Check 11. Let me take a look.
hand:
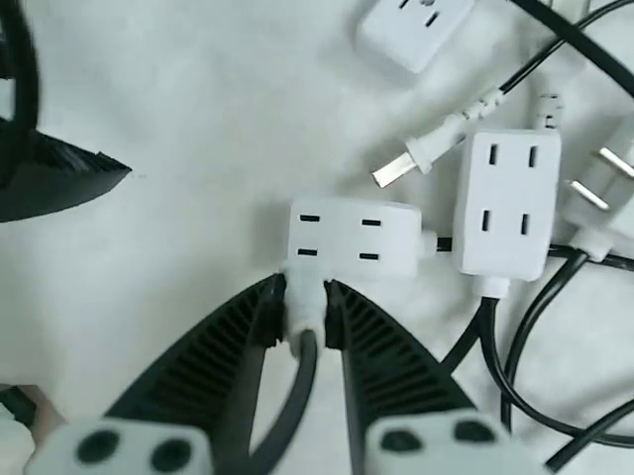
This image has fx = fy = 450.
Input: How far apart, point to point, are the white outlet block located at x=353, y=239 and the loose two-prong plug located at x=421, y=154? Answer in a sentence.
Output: It comes to 0.038 metres.
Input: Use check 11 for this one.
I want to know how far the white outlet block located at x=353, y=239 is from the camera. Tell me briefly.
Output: 0.154 metres or so.
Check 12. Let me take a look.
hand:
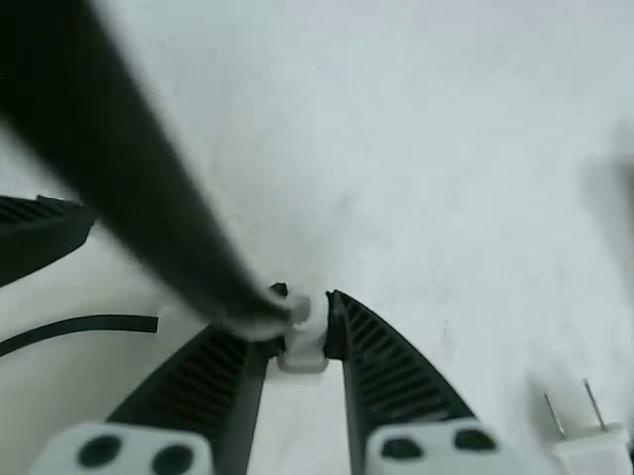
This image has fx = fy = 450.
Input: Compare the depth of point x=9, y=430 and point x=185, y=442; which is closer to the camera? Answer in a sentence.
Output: Point x=185, y=442 is closer.
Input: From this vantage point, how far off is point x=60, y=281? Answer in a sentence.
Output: The camera is 0.151 metres from point x=60, y=281.
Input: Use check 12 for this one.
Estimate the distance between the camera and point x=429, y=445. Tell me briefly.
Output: Close to 0.074 metres.
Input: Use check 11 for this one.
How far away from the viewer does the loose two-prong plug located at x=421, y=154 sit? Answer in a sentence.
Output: It's about 0.155 metres away.
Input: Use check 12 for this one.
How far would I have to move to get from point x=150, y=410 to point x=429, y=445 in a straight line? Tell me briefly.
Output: Straight line: 0.050 metres.
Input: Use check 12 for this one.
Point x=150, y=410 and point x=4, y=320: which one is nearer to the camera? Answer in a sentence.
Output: Point x=150, y=410 is the nearer one.
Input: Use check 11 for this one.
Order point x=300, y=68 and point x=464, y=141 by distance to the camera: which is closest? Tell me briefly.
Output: point x=464, y=141
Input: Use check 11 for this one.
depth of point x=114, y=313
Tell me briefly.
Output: 0.183 metres.
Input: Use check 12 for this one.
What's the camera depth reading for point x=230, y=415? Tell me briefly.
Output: 0.083 metres, roughly.
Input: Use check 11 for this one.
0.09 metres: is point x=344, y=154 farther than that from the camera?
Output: yes
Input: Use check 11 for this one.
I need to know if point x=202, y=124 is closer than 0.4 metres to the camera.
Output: yes
